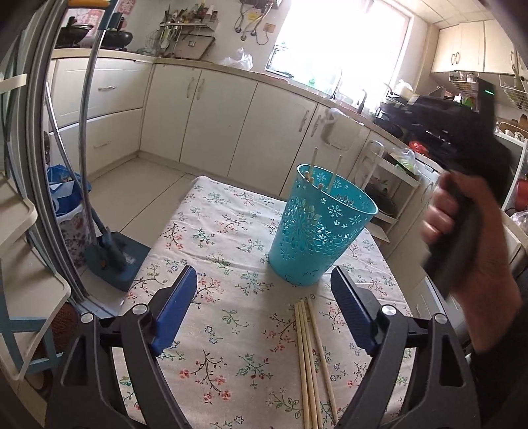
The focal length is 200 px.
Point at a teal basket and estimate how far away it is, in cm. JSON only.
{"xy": [319, 224], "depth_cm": 24.5}
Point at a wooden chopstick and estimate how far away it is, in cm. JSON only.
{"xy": [310, 306], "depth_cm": 27.8}
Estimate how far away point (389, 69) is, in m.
1.26
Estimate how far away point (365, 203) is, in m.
0.30
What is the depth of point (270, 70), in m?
1.41
